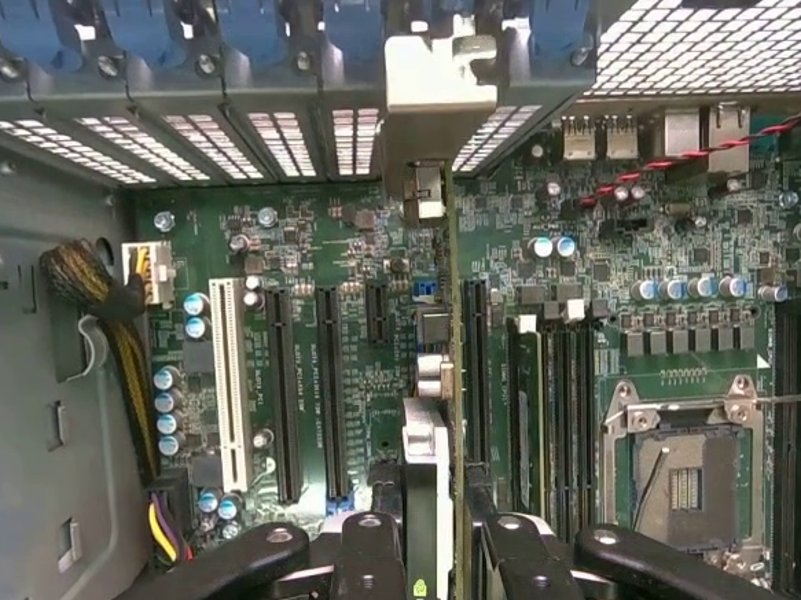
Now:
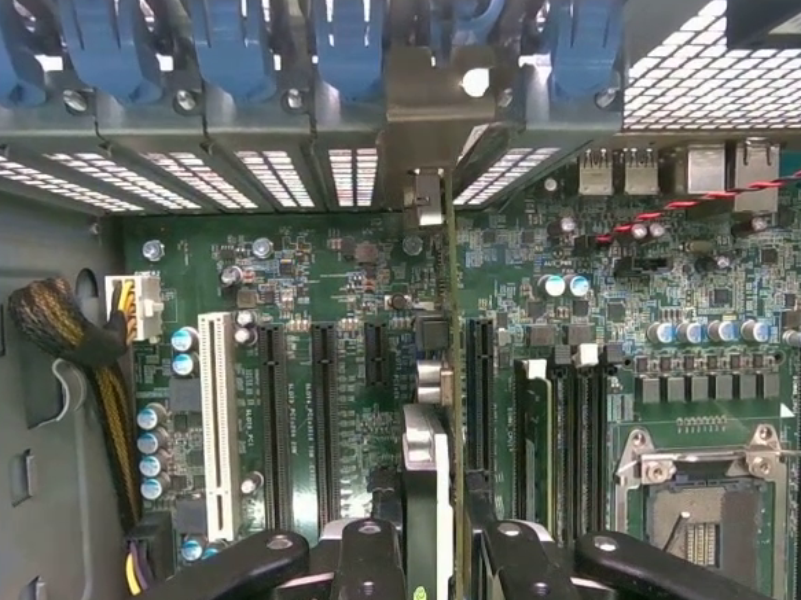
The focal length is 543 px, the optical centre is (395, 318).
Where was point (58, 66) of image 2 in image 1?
[91, 35]
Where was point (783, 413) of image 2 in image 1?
[759, 364]
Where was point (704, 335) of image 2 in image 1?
[684, 292]
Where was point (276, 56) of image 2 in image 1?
[287, 24]
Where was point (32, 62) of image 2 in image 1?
[72, 31]
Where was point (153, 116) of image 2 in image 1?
[177, 79]
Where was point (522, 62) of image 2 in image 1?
[505, 26]
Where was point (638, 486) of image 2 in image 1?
[624, 435]
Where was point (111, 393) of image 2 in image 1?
[130, 354]
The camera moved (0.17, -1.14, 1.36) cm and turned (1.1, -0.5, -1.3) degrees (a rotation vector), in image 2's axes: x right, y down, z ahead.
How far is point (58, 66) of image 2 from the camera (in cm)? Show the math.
In image 1: (91, 35)
Lens distortion: small
Without the rotation = (91, 35) rotated by (-1.1, 0.5, 1.3) degrees = (106, 43)
Parallax in x = 106 - 58 = 48 px
Pixels from centre = 106 - 395 = -289 px
Depth = (focal length * move right - pixels from centre * move ahead) / parallax = (543 * 0.17 - (-289) * 1.36) / 48 = (92.31 - (-393.04)) / 48 = 485.35 / 48 = 10.1 cm
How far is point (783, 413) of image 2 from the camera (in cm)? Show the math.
In image 1: (759, 364)
Lens distortion: small
Without the rotation = (759, 364) rotated by (-1.1, 0.5, 1.3) degrees = (765, 383)
Parallax in y = 383 - 413 = -30 px
Pixels from centre = 383 - 318 = 65 px
Depth = (focal length * move down - pixels from centre * move ahead) / parallax = (543 * (-1.14) - 65 * 1.36) / (-30) = (-619.02 - 88.4) / (-30) = -707.42 / (-30) = 23.6 cm
